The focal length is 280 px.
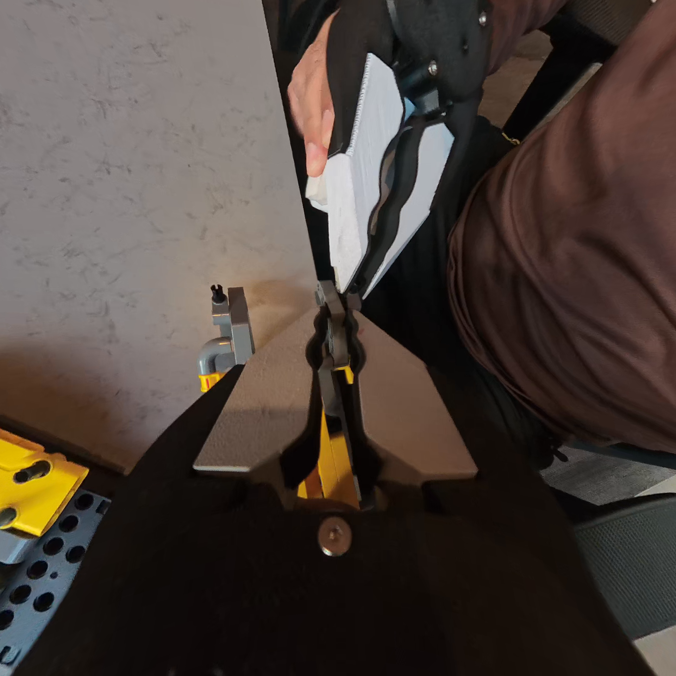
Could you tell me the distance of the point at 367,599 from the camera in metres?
0.04

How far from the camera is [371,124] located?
127 millimetres

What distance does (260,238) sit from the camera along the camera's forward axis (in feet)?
0.55

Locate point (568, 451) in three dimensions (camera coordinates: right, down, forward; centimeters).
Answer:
(85.9, 42.4, 105.9)

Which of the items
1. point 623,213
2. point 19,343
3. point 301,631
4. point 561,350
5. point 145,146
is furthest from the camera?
point 561,350

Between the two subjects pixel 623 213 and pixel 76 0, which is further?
pixel 623 213

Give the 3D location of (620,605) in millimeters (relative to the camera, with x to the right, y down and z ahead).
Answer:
(219, 208, 220)

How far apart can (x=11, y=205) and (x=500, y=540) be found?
228 millimetres

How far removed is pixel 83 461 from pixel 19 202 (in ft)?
0.42

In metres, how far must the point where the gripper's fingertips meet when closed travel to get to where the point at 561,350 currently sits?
0.22

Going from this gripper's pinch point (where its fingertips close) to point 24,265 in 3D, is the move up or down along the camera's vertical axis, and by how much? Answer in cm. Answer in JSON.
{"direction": "up", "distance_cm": 1.9}

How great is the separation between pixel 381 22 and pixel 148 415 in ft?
0.67

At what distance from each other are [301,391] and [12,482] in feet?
0.35

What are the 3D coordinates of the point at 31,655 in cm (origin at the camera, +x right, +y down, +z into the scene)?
(-4.4, 4.6, 4.1)

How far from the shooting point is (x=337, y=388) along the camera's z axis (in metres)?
0.15

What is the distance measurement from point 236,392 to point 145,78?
0.20 metres

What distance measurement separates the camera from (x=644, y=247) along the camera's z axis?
0.19 m

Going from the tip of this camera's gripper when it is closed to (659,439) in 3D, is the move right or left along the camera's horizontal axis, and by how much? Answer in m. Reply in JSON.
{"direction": "right", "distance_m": 0.288}

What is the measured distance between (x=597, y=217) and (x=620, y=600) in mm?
295

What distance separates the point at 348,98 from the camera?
4.70 inches

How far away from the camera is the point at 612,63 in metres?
0.22

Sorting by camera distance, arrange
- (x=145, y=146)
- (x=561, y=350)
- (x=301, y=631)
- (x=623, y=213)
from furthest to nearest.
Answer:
(x=561, y=350) → (x=623, y=213) → (x=145, y=146) → (x=301, y=631)

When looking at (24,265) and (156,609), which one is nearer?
(156,609)

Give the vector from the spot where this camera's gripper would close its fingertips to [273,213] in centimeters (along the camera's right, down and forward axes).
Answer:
(-3.9, -6.0, 2.0)

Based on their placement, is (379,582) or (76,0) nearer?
(379,582)

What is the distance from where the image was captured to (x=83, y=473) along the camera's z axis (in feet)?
0.34

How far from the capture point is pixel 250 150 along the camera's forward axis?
174mm
